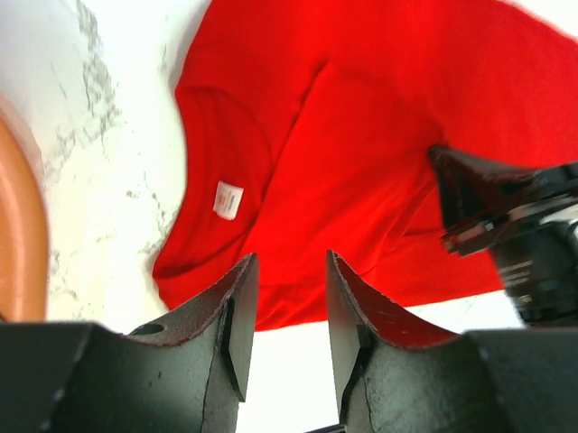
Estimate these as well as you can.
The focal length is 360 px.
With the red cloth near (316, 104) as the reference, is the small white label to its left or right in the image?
left
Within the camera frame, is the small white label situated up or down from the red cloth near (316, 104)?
down
